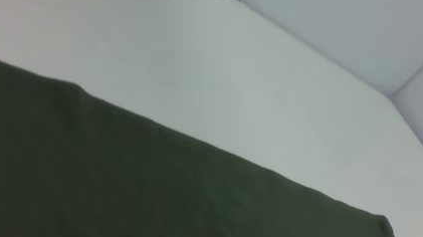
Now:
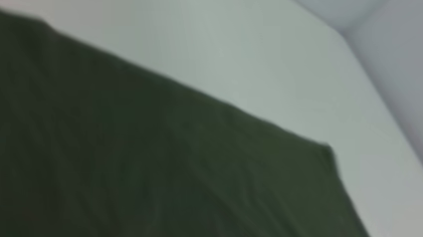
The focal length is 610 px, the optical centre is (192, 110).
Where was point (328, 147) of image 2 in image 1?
[383, 218]
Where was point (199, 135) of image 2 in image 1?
[240, 204]
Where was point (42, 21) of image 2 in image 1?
[76, 85]
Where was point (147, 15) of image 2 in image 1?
[185, 79]
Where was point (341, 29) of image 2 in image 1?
[387, 94]
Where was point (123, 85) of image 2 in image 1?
[158, 151]
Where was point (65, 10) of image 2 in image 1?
[100, 74]
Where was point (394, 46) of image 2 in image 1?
out of view
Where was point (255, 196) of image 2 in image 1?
out of view
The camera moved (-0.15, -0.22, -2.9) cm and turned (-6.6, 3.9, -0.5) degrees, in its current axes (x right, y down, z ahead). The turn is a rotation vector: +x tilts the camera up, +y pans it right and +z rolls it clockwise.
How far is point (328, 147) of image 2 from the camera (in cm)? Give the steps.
Same point in image 1: (383, 218)
Lens distortion: small
With the camera's turn undone = (383, 218) rotated by (6.6, -3.9, 0.5) degrees = (335, 147)
Shift in x = 335 − 328 = 7 px, too small to triangulate
Depth by eye ≈ 69.1 cm
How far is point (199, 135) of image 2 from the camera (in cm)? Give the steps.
Same point in image 1: (240, 204)
Lens distortion: small
With the camera's turn undone = (240, 204) rotated by (6.6, -3.9, 0.5) degrees = (198, 133)
Shift in y = 133 − 135 = -2 px, too small to triangulate
Depth by eye ≈ 51.1 cm
